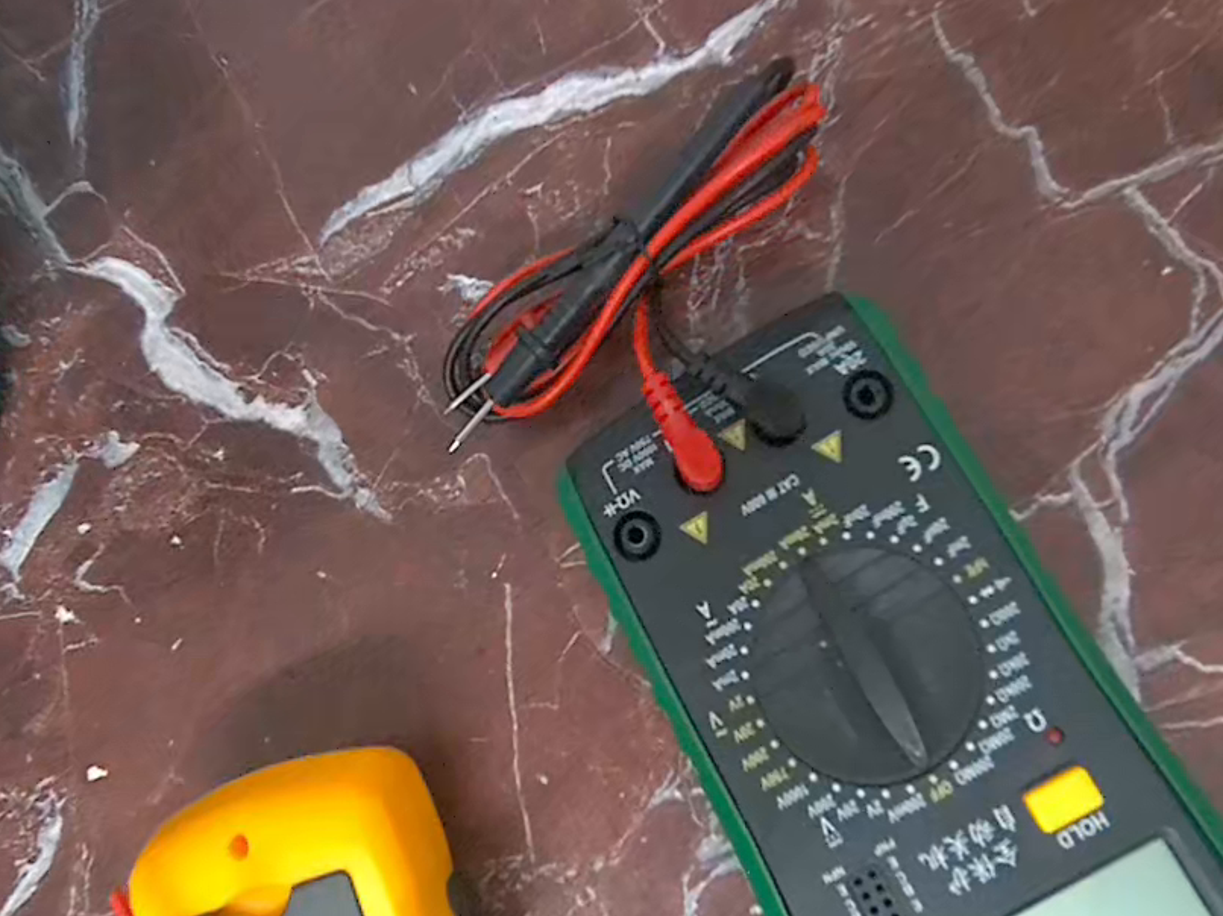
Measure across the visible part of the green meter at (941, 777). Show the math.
Actual size ≈ 8.0 cm
Opposite edges: (749, 874), (1123, 687)
Size in pixels = √((1123 - 749)² + (874 - 687)²) = 418 px
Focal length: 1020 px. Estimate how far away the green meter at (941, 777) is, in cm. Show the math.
Depth = focal length · actual size / size in pixels = 1020 · 8.0 / 418 = 19.5 cm
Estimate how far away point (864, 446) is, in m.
0.214
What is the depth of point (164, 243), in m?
0.286
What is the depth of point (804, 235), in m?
0.249
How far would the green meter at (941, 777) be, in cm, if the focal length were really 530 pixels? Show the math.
Depth = focal length · actual size / size in pixels = 530 · 8.0 / 418 = 10.1 cm
